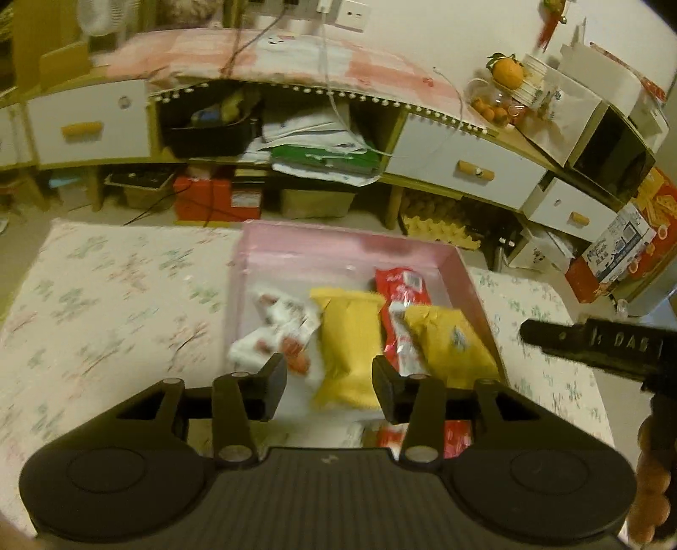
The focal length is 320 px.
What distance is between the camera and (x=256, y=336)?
0.23 meters

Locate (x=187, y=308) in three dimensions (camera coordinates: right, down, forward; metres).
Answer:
(-0.133, 0.017, 0.276)

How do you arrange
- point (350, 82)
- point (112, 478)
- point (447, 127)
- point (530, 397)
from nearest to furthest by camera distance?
point (112, 478) → point (530, 397) → point (350, 82) → point (447, 127)

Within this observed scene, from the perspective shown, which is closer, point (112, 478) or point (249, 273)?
point (112, 478)

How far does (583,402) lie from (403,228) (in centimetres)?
70.9

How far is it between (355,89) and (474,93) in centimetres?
46.9

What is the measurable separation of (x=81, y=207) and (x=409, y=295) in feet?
3.03

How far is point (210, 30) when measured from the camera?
49.7 centimetres

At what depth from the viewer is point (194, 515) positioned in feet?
0.13

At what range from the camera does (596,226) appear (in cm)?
82.1

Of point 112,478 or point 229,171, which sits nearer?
point 112,478

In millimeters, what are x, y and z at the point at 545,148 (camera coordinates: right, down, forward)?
(640, -418, 699)

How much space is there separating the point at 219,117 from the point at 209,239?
331 millimetres

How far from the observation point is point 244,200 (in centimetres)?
73.9

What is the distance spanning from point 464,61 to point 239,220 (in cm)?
81.0

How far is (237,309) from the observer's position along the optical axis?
260 mm

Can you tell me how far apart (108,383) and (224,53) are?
599 millimetres

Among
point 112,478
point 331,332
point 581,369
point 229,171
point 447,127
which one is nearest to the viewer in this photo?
point 112,478

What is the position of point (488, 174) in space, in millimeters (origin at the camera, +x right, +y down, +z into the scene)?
(412, -296, 702)

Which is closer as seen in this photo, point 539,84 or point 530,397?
point 530,397

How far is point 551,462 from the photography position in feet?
0.15

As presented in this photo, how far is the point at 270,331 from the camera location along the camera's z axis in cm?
22.8

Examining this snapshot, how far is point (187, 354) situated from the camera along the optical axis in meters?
0.25
